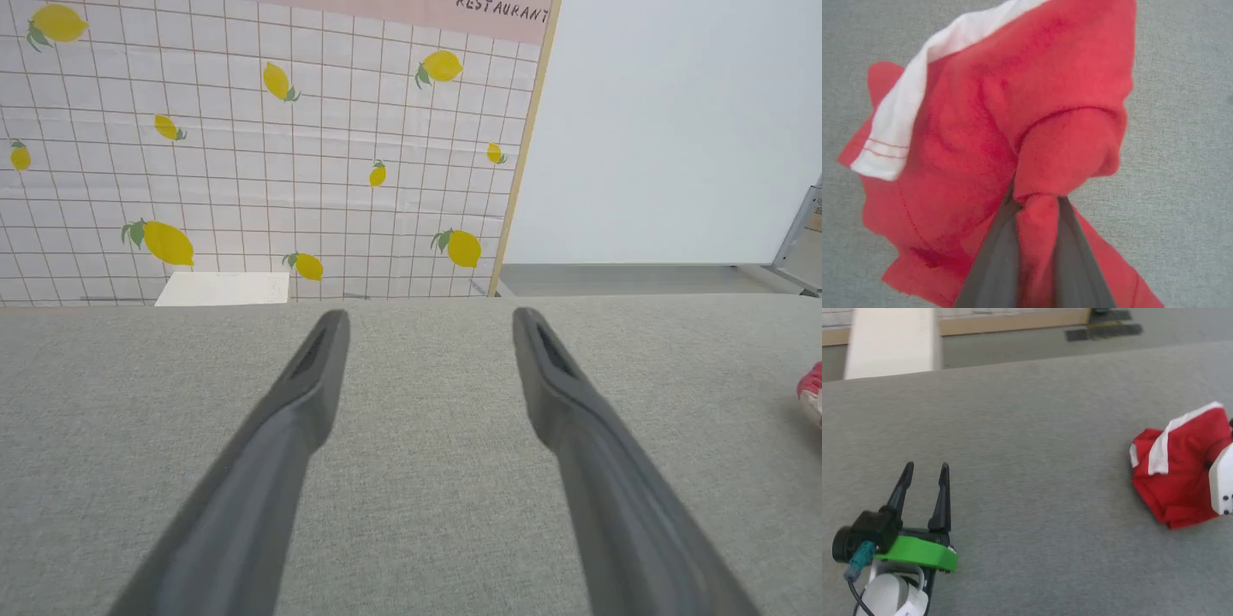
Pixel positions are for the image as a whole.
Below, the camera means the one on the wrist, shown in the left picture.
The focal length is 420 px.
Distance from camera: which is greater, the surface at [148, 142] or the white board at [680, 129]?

The white board at [680, 129] lies farther out.

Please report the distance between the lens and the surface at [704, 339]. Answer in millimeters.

Its depth is about 390 millimeters.

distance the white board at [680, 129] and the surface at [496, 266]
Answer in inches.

~25.3 inches

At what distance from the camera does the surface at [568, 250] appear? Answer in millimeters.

Around 1210 millimeters.

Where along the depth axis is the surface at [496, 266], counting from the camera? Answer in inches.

38.5 inches.

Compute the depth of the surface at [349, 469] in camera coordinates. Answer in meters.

The camera is 0.230 meters from the surface at [349, 469].

